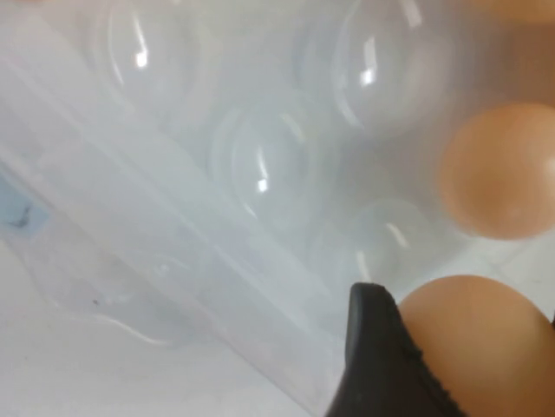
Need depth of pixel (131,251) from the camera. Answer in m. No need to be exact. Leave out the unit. 0.22
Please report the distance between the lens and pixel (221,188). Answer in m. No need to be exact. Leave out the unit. 0.21
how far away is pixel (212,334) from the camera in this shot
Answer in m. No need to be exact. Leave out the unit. 0.23
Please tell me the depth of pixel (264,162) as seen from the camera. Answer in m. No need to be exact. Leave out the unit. 0.20
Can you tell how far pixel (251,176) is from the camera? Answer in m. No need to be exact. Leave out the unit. 0.21
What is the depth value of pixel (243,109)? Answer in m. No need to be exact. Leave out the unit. 0.20
